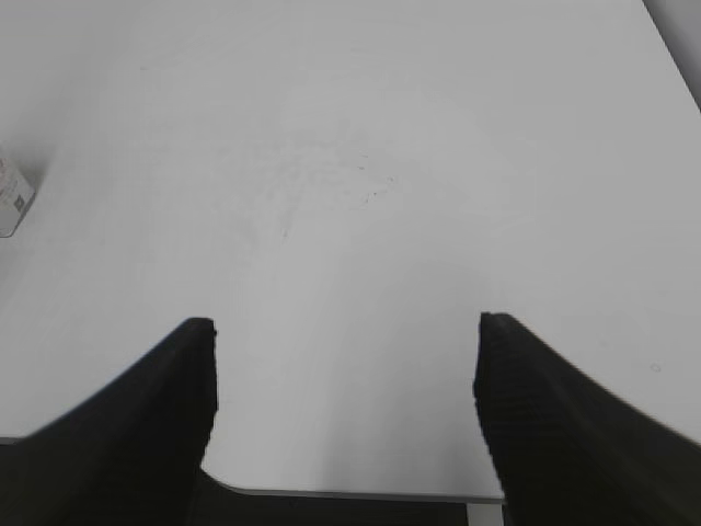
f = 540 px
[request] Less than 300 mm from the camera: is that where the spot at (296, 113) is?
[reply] No
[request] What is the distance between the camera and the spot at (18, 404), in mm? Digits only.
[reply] 353
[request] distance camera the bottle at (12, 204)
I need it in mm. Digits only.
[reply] 431
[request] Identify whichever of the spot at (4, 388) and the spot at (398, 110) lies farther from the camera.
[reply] spot at (398, 110)
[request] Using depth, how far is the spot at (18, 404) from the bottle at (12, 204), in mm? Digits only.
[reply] 165
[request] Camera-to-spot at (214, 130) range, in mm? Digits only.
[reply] 505
